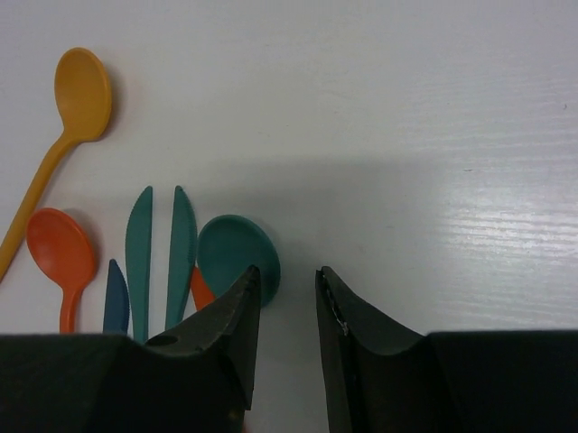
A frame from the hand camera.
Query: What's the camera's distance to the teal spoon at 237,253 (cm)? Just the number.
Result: 15.6
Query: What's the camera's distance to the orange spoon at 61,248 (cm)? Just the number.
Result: 17.7
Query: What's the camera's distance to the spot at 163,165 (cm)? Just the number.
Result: 17.0
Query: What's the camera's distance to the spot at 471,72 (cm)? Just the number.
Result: 13.2
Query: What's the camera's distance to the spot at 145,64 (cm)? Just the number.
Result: 17.4
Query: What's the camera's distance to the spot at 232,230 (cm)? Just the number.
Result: 15.6
